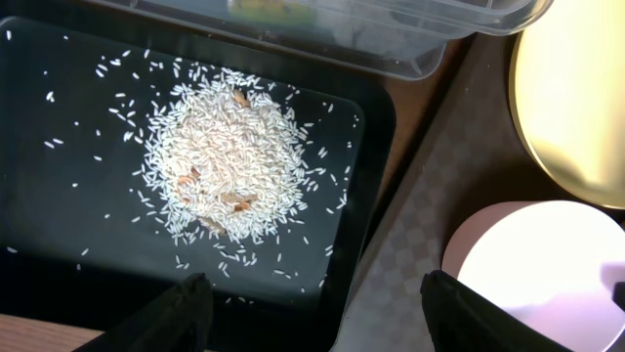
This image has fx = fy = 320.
Operator: fingertips to the shallow black rectangular tray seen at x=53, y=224, forward component along the tool axis only?
(A) 5.3 centimeters
(B) 2.5 centimeters
(C) 11.4 centimeters
Robot: C
Operator: Left of the end effector or right of it, where's the shallow black rectangular tray?
(A) left
(B) right
Robot: A
